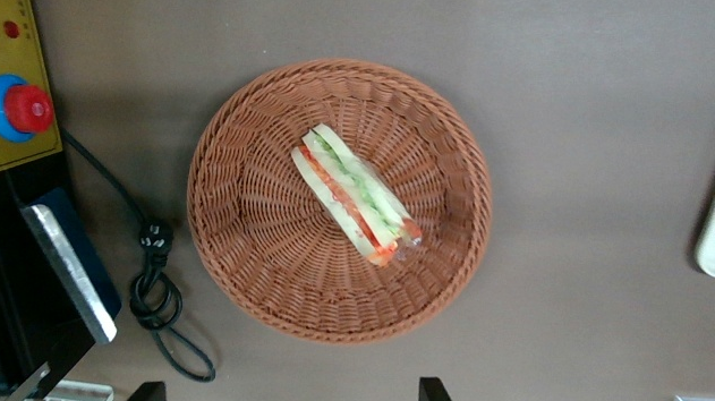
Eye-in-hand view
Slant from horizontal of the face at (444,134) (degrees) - 63°
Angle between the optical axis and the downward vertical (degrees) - 19°
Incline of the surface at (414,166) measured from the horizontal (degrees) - 9°
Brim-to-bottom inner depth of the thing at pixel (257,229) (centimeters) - 4.3 cm
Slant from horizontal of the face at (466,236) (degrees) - 59°
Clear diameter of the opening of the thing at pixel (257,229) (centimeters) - 27.0 cm
